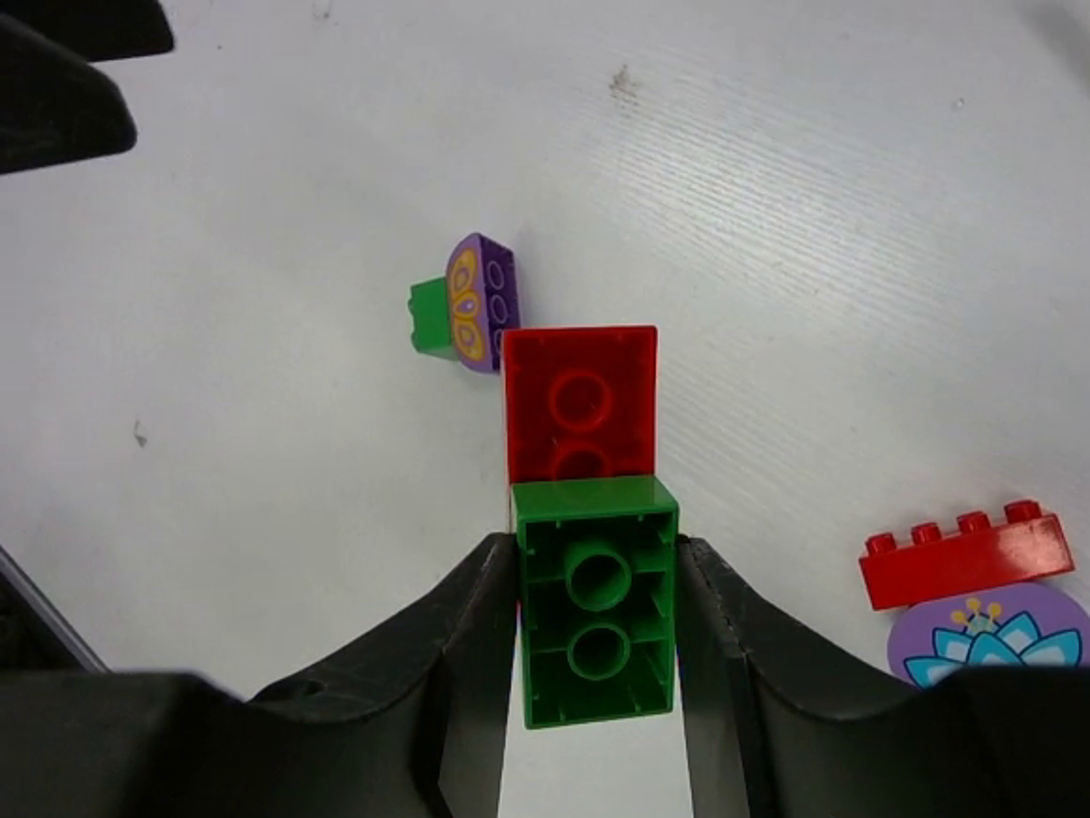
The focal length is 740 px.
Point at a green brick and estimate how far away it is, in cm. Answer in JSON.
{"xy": [594, 536], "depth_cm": 14.3}
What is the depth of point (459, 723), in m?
0.09
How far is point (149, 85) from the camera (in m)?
0.46
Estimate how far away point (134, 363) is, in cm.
46.1
